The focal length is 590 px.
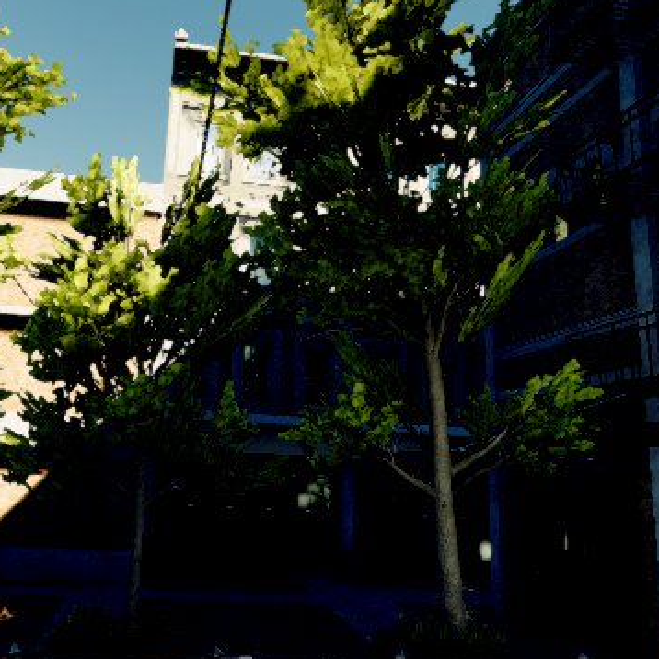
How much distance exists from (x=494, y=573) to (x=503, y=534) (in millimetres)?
784

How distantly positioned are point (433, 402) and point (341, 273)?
1.86 metres

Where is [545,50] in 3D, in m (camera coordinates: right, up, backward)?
(4.07, 5.42, -12.48)

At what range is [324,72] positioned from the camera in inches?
232

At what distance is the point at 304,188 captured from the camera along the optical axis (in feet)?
21.7

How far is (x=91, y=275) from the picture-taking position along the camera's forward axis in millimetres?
6999

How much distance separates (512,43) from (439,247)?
2.25 m

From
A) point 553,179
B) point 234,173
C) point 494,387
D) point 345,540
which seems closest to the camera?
point 553,179

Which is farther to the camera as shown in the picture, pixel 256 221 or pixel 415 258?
pixel 256 221

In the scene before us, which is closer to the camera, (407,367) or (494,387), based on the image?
(494,387)

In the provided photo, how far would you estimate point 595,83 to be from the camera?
35.8 feet

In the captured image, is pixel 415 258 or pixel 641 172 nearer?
pixel 415 258

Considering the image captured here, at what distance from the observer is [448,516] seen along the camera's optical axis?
672 centimetres

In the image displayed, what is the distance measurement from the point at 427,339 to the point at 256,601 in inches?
272

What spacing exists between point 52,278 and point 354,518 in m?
10.3

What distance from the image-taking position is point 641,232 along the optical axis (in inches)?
375

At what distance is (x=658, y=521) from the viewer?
873 centimetres

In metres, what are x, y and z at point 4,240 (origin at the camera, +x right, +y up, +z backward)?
(-4.11, 1.14, -6.90)

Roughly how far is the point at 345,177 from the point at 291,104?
42.2 inches

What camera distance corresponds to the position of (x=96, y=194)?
6452mm

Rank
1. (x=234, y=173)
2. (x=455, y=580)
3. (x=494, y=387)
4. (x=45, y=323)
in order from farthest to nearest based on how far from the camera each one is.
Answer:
(x=234, y=173), (x=494, y=387), (x=455, y=580), (x=45, y=323)

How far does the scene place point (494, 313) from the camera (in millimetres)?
7468

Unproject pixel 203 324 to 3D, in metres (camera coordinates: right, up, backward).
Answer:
(-1.42, 0.05, -6.38)
